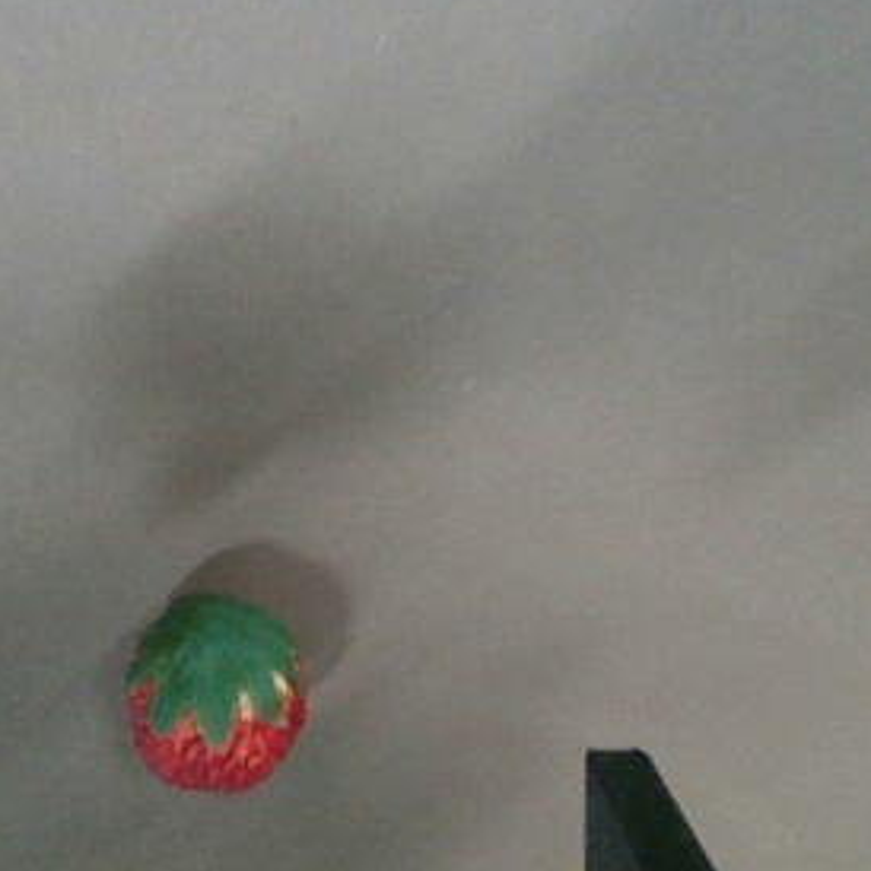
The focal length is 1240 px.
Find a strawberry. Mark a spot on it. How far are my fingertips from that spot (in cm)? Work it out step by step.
Where the fingertips would meet: at (225, 767), depth ≈ 16.4 cm
Strawberry: at (211, 691), depth ≈ 20.6 cm
Ahead = object depth - fingertip depth = 20.6 - 16.4 = 4.2 cm
Right of the fingertips ≈ -0.5 cm
Down from the fingertips ≈ 0.3 cm
Total distance = √(ahead² + right² + down²) = √(4.2² + (-0.5)² + 0.3²) = 4.2 cm
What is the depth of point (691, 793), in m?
0.238
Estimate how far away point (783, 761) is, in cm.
23.7
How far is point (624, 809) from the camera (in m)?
0.130
